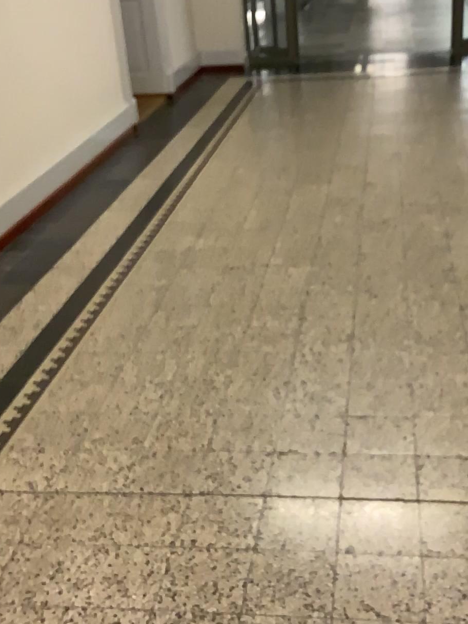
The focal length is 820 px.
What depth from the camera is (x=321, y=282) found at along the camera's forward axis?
3.44 meters

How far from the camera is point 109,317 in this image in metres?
3.31

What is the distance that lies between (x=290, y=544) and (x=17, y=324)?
1.71 metres

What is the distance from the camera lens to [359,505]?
213 centimetres

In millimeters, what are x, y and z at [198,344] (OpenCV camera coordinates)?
(-130, 118, 3029)

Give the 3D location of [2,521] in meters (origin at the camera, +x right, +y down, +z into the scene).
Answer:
(-0.61, 0.55, 2.22)

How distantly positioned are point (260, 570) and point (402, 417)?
0.75m

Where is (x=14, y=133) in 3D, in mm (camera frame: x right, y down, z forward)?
(-1129, -921, 4264)

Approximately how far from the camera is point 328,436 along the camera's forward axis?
2.42m

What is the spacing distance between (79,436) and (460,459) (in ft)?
3.73

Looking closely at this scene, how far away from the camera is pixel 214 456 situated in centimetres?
239

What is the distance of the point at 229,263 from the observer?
3718 millimetres

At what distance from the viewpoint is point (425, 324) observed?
3.02 meters

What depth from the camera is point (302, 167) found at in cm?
493

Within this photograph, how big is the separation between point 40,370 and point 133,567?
112cm

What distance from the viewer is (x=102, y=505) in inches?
88.0
